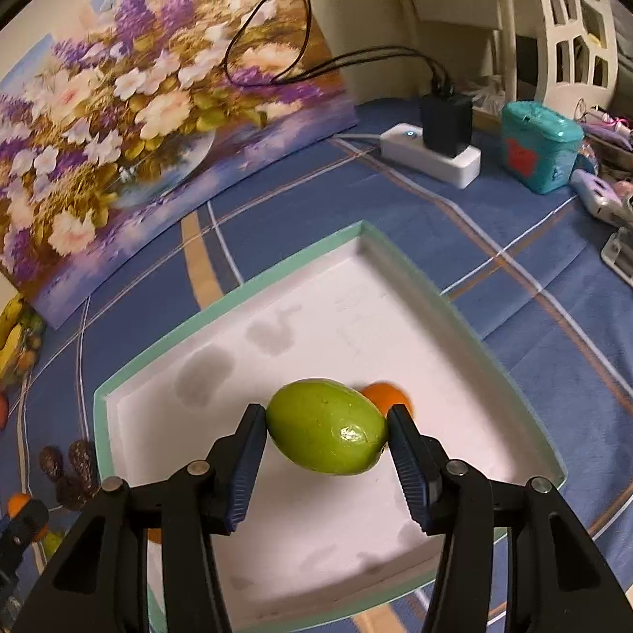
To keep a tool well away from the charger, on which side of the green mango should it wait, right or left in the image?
Left.

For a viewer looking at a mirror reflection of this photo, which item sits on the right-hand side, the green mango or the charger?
The green mango.

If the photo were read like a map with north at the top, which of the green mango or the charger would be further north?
The charger.

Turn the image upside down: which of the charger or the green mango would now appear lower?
The charger.

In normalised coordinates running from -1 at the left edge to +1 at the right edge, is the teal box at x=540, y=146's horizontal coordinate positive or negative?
Positive.

